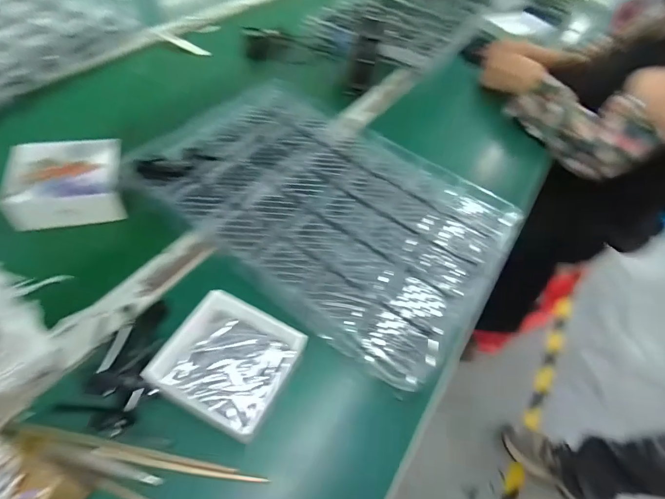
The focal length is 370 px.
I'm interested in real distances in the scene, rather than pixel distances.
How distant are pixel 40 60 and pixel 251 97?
1.091ft

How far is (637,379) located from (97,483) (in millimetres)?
1630

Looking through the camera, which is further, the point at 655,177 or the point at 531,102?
the point at 655,177

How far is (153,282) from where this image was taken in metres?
0.411

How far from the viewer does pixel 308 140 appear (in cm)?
56.9

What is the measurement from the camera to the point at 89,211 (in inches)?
17.31

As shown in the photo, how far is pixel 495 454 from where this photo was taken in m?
1.042

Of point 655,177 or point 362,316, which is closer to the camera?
point 362,316

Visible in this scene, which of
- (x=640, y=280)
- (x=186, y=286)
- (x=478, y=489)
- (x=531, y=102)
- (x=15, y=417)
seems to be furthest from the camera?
(x=640, y=280)

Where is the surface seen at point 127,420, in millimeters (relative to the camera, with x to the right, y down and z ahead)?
(-180, 150, 326)

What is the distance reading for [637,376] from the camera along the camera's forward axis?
4.272 feet

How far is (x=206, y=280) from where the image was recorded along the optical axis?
1.374 ft

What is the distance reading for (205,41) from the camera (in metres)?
0.746

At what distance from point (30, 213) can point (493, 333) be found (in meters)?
1.148

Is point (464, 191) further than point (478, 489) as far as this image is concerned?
No

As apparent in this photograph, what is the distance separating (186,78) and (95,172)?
1.104 feet

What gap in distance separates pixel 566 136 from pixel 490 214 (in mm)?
316

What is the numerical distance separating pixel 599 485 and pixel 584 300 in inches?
29.36

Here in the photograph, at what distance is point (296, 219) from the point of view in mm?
466

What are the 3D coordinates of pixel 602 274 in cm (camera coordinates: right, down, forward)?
(101.4, 9.3, 140.0)

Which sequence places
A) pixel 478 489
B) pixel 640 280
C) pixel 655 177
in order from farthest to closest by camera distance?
pixel 640 280, pixel 478 489, pixel 655 177

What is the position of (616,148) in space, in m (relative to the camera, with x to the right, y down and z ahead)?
(0.476, -0.169, 0.623)

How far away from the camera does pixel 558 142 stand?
68.0 cm
